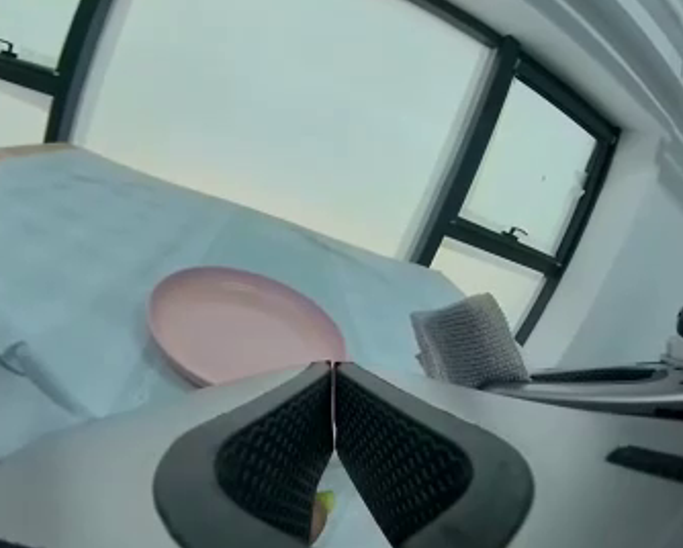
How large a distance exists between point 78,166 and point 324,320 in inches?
28.81

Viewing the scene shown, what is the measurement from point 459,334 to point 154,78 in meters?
1.344

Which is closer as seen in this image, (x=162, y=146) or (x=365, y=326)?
(x=365, y=326)

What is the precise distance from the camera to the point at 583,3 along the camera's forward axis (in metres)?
0.703

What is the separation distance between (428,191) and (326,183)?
1.486ft

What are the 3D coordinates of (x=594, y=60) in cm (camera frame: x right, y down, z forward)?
(98.4, -75.5, 80.0)

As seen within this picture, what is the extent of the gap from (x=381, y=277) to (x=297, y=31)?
0.964 meters

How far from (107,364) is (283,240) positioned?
55.1 cm

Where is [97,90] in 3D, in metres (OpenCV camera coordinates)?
(-1.007, -0.697, 0.903)

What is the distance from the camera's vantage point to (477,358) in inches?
5.86

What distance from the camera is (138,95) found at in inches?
37.05

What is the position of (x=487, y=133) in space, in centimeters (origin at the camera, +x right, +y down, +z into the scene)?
(62.6, -56.8, 113.9)

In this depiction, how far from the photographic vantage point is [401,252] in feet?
4.556

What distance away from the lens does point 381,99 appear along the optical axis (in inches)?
42.82

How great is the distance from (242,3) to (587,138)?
1760 mm

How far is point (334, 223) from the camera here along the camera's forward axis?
1282mm

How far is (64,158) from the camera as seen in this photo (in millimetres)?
606

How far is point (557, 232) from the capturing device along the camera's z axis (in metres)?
1.460

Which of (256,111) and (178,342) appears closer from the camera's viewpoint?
(178,342)

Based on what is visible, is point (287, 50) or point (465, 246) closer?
point (287, 50)

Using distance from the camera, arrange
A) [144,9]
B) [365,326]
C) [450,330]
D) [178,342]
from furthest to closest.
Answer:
1. [144,9]
2. [365,326]
3. [178,342]
4. [450,330]

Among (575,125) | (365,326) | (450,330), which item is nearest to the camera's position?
(450,330)

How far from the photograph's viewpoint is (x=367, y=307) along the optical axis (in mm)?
608
